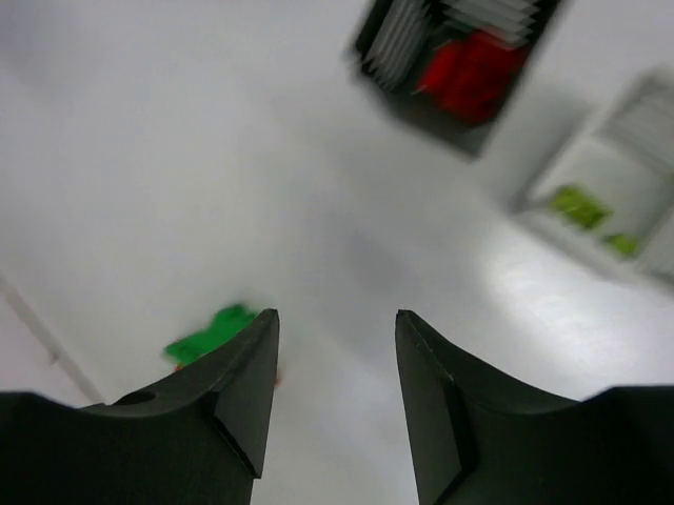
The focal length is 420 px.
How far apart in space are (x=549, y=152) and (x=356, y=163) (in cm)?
13.8

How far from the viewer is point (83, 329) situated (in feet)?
1.320

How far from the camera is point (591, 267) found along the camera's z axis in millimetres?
282

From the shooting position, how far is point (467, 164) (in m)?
0.302

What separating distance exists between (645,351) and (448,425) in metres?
0.273

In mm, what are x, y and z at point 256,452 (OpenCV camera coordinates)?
(-23, 51, 108)

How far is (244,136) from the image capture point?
34.8cm

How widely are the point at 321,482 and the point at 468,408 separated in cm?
32.3

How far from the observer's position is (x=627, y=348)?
0.279 meters

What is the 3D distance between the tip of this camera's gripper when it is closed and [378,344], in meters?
0.184

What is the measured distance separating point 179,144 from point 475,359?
0.345m

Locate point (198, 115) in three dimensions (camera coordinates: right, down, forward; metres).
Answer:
(-0.127, -0.124, 0.359)

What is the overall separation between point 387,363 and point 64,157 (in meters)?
0.364

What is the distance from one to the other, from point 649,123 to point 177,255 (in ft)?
1.168

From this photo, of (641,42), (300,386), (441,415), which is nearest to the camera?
(441,415)

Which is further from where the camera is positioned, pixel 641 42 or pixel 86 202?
pixel 86 202

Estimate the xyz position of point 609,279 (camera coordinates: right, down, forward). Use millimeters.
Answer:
(179, 15, 278)

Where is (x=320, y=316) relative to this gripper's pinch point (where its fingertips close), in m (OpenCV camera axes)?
(-0.017, 0.026, 0.188)

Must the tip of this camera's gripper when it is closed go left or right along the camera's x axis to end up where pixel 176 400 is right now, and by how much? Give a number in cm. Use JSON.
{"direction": "left", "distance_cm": 2.6}

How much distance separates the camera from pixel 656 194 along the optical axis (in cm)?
26.7

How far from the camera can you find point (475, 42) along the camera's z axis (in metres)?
0.242

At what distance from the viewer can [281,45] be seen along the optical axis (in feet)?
1.102

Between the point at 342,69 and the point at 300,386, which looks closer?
the point at 342,69

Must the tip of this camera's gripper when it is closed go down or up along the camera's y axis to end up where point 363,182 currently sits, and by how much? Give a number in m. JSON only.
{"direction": "up", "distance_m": 0.080}

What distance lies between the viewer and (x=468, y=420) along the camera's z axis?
6.6cm

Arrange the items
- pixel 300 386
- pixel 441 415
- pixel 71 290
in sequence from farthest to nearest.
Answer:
pixel 71 290 > pixel 300 386 > pixel 441 415

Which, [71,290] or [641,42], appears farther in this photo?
[71,290]
